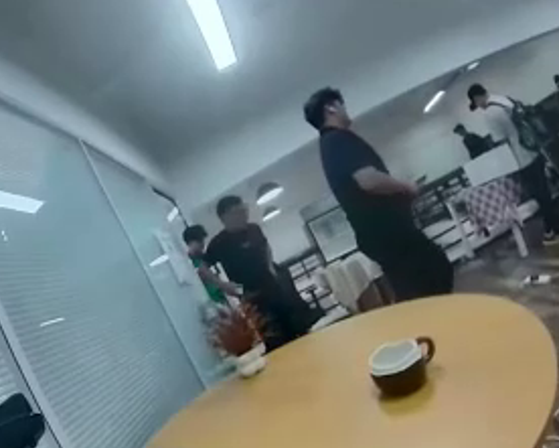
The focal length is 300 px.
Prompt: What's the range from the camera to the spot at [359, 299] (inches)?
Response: around 113.1 in

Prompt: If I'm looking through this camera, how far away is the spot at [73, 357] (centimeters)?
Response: around 76.0 cm

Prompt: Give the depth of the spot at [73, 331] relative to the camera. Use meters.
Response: around 0.829 m

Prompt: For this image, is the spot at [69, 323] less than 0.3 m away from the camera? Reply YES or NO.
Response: NO

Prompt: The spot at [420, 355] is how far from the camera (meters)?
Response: around 0.525 m

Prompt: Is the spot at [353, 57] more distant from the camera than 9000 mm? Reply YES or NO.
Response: NO

